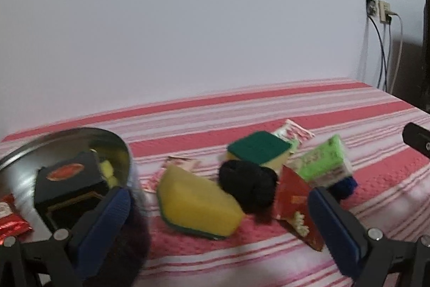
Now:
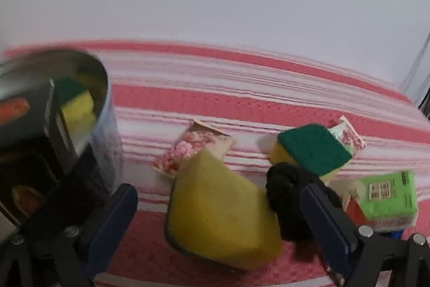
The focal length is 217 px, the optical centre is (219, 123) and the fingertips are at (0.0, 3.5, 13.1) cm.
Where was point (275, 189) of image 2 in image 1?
[223, 175]
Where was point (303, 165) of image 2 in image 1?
[246, 161]
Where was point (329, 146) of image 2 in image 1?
[269, 143]
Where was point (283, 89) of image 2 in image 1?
[237, 116]
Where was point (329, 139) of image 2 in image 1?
[270, 138]
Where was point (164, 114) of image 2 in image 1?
[147, 158]
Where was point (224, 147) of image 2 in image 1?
[190, 164]
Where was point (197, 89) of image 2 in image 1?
[169, 135]
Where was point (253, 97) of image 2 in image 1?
[212, 129]
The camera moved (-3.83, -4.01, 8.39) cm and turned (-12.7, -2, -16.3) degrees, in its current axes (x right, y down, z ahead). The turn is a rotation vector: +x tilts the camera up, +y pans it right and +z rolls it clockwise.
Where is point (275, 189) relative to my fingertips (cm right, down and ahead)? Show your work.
Match in image 1: (223, 175)
Lens distortion: small
Without the rotation = (223, 175) rotated by (12.7, 2, 16.3) degrees = (223, 127)
Parallax in y = 127 − 189 = -62 px
Pixels from centre = 127 − 123 = 4 px
Depth = (focal length × move down − pixels from centre × move ahead) / parallax = (217 × (-4.01) − 4 × 8.39) / (-62) = (-870.17 − 33.56) / (-62) = -903.73 / (-62) = 14.6 cm
Right of the camera ≈ 4.0 cm
Down from the camera ≈ 4.7 cm
Offset = (right, down, depth) − fingertips = (4.0, 4.7, 14.6) − (0.0, 3.5, 13.1) = (4.0, 1.2, 1.5) cm
Between the fingers? maybe
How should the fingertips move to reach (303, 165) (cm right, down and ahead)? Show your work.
Match in image 1: (246, 161)
Lens distortion: too large to triangulate
Depth by eye ≈ 17.3 cm
Right of the camera ≈ 7.1 cm
Down from the camera ≈ 3.6 cm
Offset = (right, down, depth) − fingertips = (7.1, 3.6, 17.3) − (0.0, 3.5, 13.1) = (7.1, 0.1, 4.2) cm
Between the fingers? no
